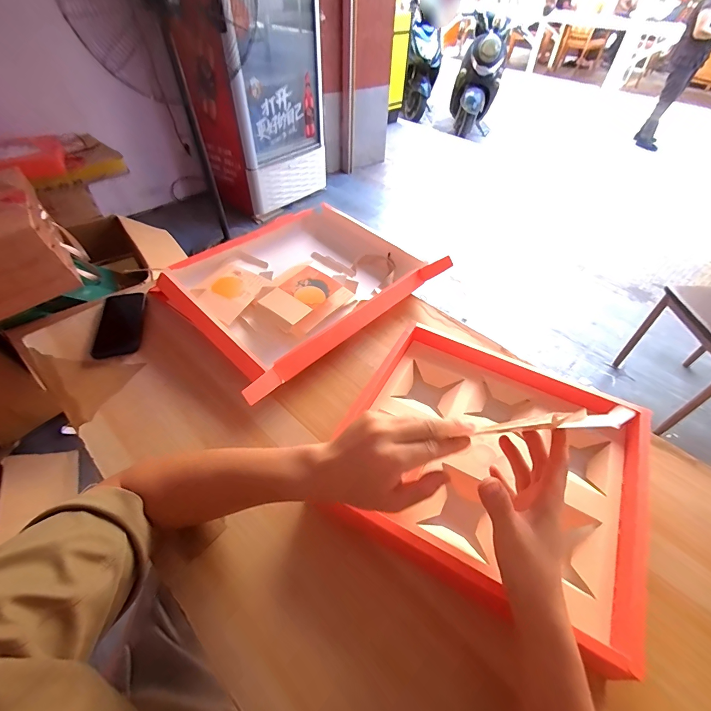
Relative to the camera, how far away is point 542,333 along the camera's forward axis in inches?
73.27

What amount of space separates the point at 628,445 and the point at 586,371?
4.578 feet

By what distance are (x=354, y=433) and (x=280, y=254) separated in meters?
0.590

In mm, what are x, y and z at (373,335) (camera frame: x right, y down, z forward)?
(34, -38, 677)

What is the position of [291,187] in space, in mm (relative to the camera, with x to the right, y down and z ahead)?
(-452, -1194, 2579)

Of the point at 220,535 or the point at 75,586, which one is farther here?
the point at 220,535

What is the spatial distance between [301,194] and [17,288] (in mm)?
2019

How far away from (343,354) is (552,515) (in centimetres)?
39.0

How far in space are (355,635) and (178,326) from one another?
0.555 m

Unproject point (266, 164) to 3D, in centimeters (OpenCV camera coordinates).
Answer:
(-57.7, -124.5, 235.9)

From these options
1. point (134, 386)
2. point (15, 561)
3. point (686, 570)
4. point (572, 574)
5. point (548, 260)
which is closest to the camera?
point (15, 561)

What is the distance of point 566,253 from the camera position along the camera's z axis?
8.251 ft

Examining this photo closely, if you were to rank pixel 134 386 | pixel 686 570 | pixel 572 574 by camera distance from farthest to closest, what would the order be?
pixel 134 386, pixel 686 570, pixel 572 574

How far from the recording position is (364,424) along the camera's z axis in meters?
0.357

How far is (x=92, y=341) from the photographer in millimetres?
638

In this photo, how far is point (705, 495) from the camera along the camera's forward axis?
49.3 centimetres

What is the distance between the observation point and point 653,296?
2.134 metres

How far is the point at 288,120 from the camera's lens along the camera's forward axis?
231.0cm

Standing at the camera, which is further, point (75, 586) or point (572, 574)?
point (572, 574)

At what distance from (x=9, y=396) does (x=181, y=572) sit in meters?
1.332

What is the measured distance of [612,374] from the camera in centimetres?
168.7

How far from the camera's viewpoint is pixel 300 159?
252.2 centimetres

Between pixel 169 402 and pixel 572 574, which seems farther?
pixel 169 402
